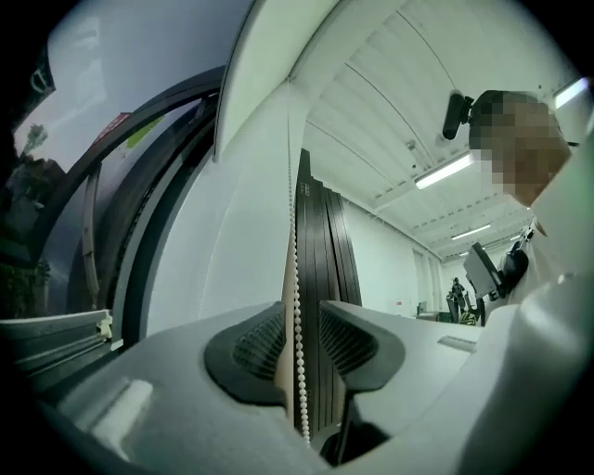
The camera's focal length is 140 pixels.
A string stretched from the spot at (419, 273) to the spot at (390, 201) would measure 8.8 feet.
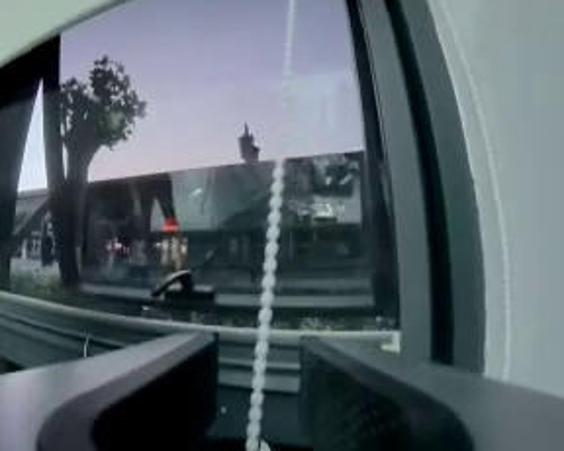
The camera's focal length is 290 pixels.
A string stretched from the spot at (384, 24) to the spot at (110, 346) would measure 1.8 feet.
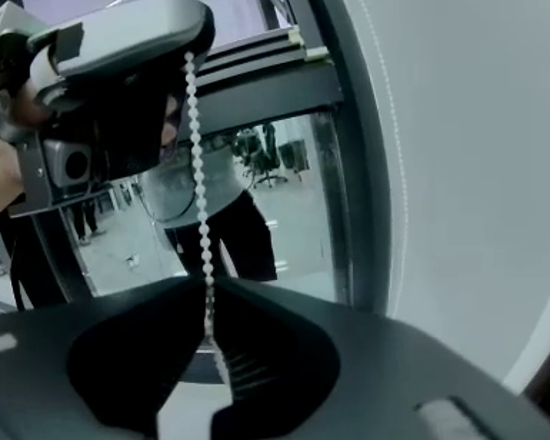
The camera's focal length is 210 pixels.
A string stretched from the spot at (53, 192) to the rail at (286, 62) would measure 1.1 feet.
